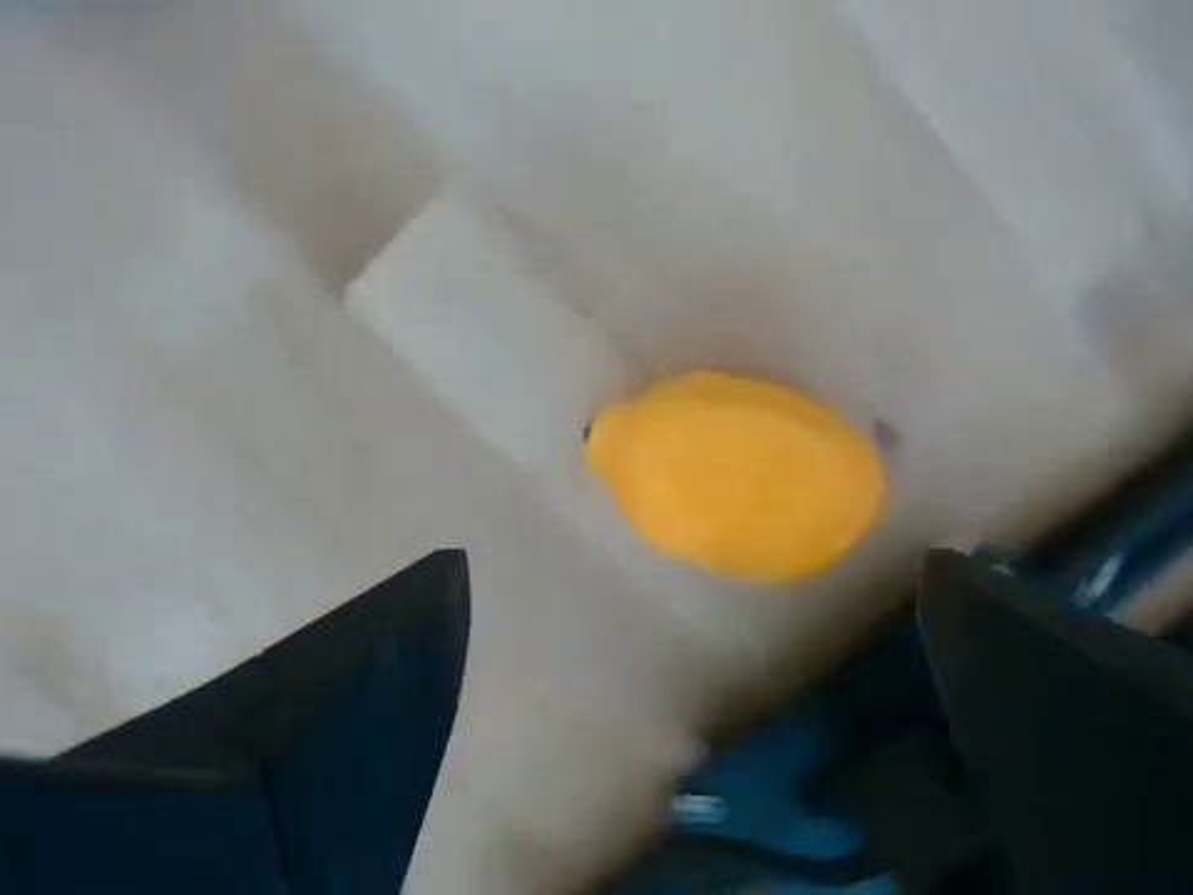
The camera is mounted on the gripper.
- I'm wondering whether the orange-yellow fruit at 736,478 is less wide than 9 cm. Yes or no?
= yes
- Measure longest side of the orange-yellow fruit at 736,478. Use cm. Number only.
= 7.2
- What distance is the orange-yellow fruit at 736,478 from the camera at (cm)? Number only.
= 18.2
